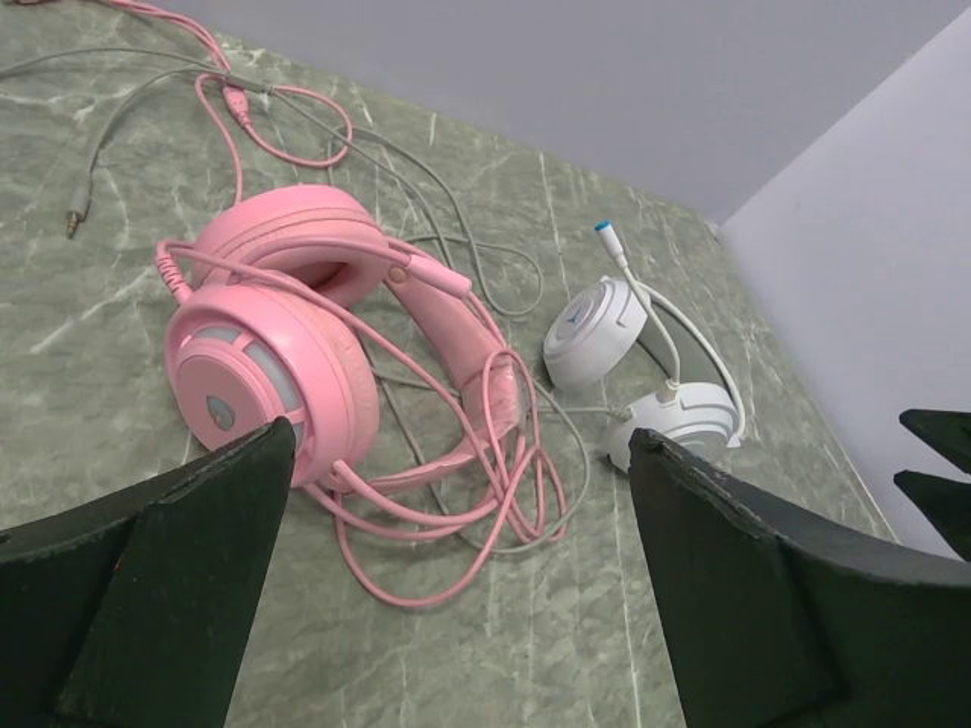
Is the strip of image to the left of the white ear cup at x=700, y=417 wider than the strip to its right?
yes
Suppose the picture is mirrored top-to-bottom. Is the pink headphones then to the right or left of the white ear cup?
left
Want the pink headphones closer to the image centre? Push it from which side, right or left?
left
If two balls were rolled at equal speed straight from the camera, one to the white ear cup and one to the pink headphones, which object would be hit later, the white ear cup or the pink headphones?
the white ear cup
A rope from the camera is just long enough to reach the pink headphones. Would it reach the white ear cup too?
no
